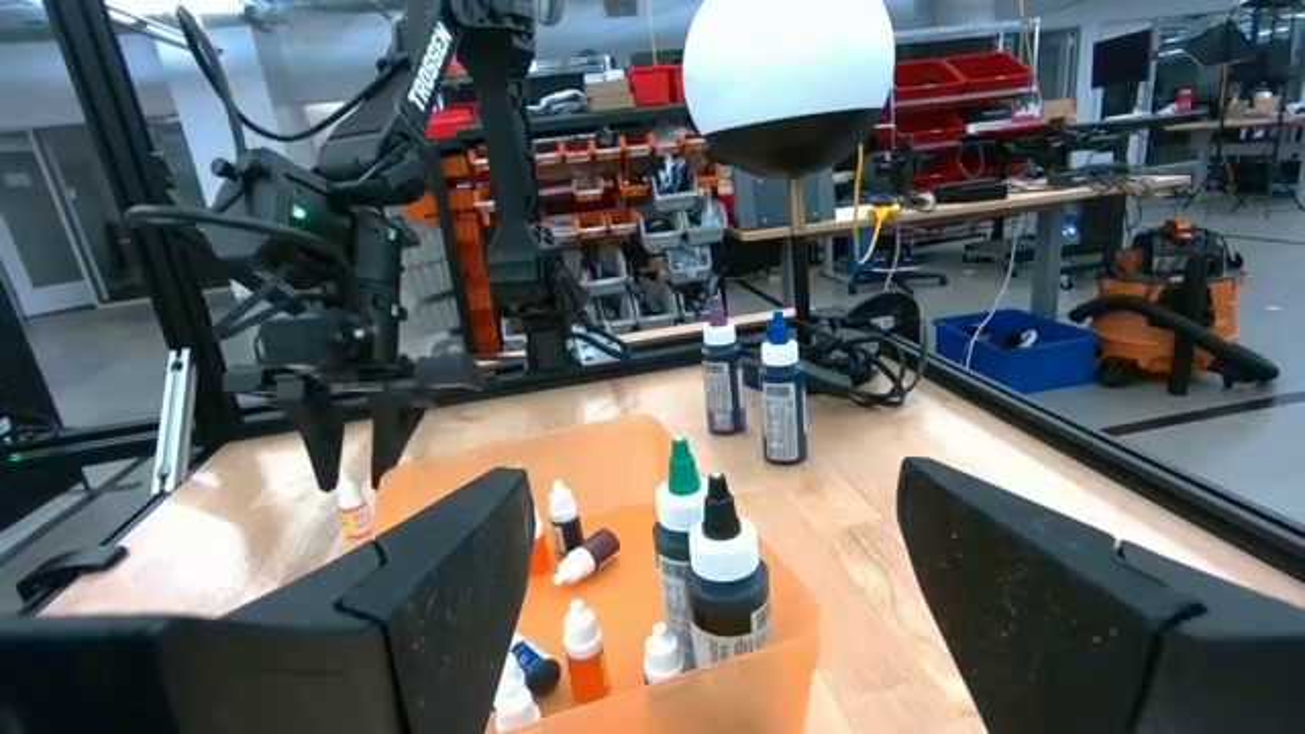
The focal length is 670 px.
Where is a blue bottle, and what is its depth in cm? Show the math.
Location: (781, 365)
Edges: (784, 319), (784, 463)
Size in the image = 463 - 319 = 144 px
Physical size ≈ 11.2 cm
Depth = focal length * physical size / size in the image = 670 * 11.2 / 144 = 52.1 cm
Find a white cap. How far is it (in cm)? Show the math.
Location: (582, 635)
Edges: (582, 600), (582, 659)
Size in the image = 659 - 600 = 59 px
Physical size ≈ 2.5 cm
Depth = focal length * physical size / size in the image = 670 * 2.5 / 59 = 28.4 cm
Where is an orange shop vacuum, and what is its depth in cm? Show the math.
Location: (1163, 308)
Edges: (1138, 236), (1188, 387)
Size in the image = sqrt((1188 - 1138)^2 + (387 - 236)^2) = 159 px
Physical size ≈ 59.5 cm
Depth = focal length * physical size / size in the image = 670 * 59.5 / 159 = 250.7 cm
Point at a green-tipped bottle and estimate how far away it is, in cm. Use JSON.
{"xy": [682, 492], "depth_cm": 27.7}
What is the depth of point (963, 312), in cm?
318.6
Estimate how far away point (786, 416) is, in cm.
50.2
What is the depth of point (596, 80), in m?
2.22
